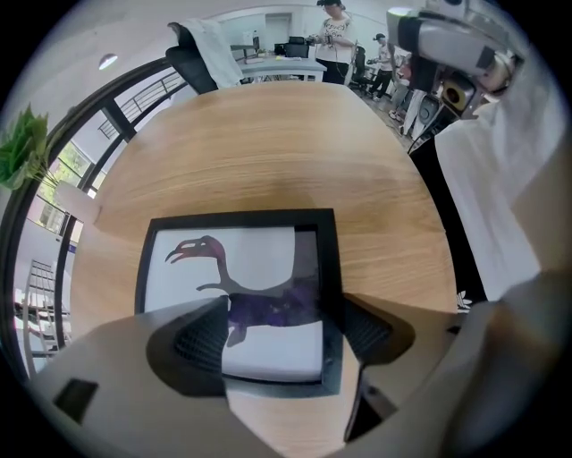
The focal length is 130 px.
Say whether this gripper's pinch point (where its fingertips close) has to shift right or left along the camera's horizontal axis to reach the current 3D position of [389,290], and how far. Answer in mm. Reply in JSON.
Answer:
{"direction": "right", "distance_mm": 89}

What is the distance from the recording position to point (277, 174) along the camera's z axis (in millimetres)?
152

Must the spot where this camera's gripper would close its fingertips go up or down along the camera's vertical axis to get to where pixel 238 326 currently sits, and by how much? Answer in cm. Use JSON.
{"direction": "down", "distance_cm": 2.0}

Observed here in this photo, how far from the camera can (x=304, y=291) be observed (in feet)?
0.30

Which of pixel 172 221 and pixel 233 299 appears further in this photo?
pixel 172 221

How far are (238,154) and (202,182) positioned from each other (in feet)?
0.20

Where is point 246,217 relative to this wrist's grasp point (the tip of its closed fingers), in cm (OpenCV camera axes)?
(-4.5, -6.4, 0.8)

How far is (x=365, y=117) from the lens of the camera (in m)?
0.22

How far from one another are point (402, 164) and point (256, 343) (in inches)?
11.59

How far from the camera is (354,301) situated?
0.07 metres

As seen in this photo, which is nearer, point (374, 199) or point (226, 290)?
point (226, 290)

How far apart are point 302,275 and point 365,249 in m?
0.07

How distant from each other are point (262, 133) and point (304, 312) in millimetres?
239

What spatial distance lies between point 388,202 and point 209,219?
19.8 cm

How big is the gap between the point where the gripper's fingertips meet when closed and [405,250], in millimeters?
123

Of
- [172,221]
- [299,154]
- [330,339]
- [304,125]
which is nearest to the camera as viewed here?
[330,339]

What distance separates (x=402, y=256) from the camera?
11.5 cm

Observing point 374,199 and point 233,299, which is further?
point 374,199

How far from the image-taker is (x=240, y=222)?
11.6cm

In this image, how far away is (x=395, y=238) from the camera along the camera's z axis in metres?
0.12

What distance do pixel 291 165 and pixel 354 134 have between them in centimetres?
13.9

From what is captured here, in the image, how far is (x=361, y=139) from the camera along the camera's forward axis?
182 mm

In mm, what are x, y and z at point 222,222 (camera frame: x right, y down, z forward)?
(-60, -7, 118)

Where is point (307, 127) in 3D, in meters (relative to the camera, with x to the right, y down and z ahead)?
(0.035, -0.170, 0.192)

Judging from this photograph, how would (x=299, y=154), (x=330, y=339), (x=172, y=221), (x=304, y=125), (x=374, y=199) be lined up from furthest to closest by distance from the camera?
(x=304, y=125) > (x=299, y=154) > (x=374, y=199) > (x=172, y=221) > (x=330, y=339)

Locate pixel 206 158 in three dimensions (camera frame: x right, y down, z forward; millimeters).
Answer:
(-119, -105, 168)

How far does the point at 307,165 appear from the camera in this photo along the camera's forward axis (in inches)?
6.19
